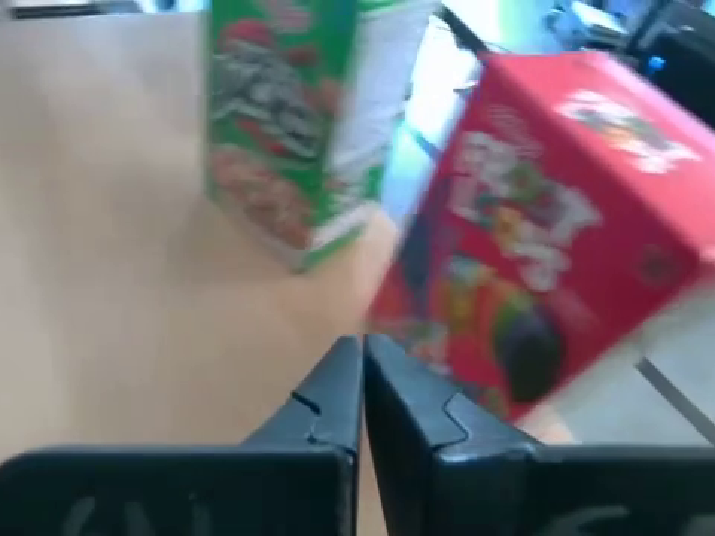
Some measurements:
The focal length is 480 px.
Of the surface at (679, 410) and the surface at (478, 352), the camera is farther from the surface at (679, 410).
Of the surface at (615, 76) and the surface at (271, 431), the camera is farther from the surface at (615, 76).
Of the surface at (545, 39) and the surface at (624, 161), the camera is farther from the surface at (545, 39).
